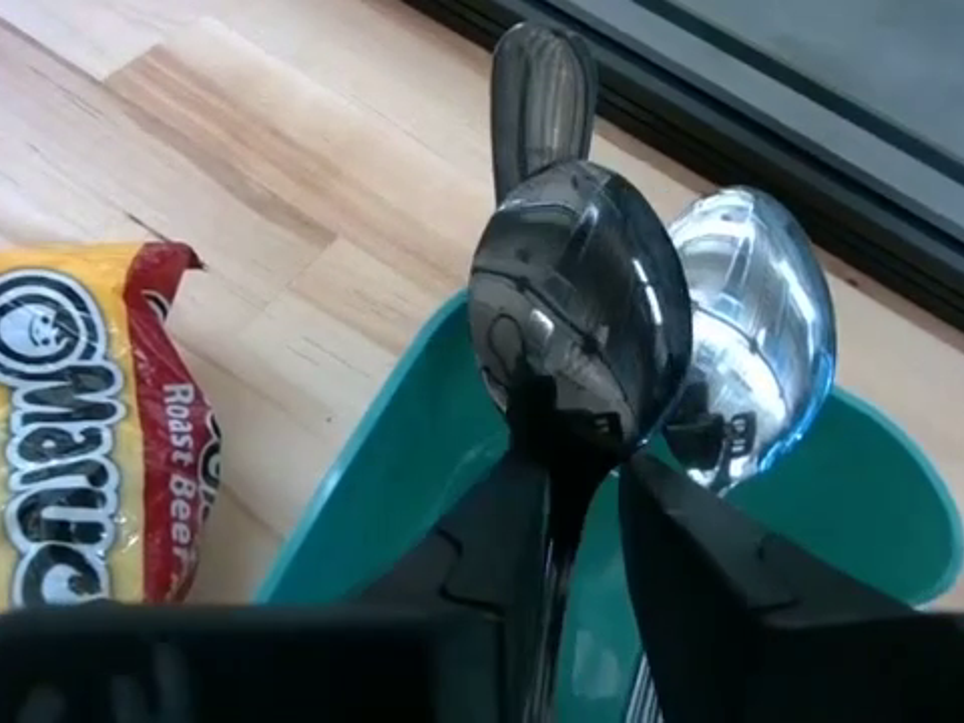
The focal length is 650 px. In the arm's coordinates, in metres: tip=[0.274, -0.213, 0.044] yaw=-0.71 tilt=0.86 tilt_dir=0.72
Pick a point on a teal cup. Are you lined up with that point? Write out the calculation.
Teal cup: pixel (850, 495)
Where the gripper would land if lowered vertically: (585, 475)
Error right in the image ≈ 0.056 m
Error up in the image ≈ 0.002 m
Image right, in the arm's axes = (cos(yaw), sin(yaw)) = (cos(-0.71), sin(-0.71)) = (0.758, -0.652)
Image up, in the arm's axes = (-sin(yaw), cos(yaw)) = (0.652, 0.758)
Move = error right × image right + error up × image up = 0.056 × (0.758, -0.652) + 0.002 × (0.652, 0.758) = (0.044, -0.035) m
Goal = tip + move = (0.274, -0.213) + (0.044, -0.035) = (0.318, -0.248) m
Distance to move = √(0.044² + (-0.035)²) = 0.056 m
Lined up (within 0.02 m)? 0.056 ≥ 0.02, so no
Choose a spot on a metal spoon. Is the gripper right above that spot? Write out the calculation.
Metal spoon: pixel (760, 374)
Where the gripper would land if lowered vertically: (585, 475)
Error right in the image ≈ 0.031 m
Error up in the image ≈ 0.019 m
Image right, in the arm's axes = (cos(yaw), sin(yaw)) = (cos(-0.71), sin(-0.71)) = (0.758, -0.652)
Image up, in the arm's axes = (-sin(yaw), cos(yaw)) = (0.652, 0.758)
Move = error right × image right + error up × image up = 0.031 × (0.758, -0.652) + 0.019 × (0.652, 0.758) = (0.036, -0.006) m
Goal = tip + move = (0.274, -0.213) + (0.036, -0.006) = (0.310, -0.219) m
Distance to move = √(0.036² + (-0.006)²) = 0.036 m
Lined up (within 0.02 m)? 0.036 ≥ 0.02, so no
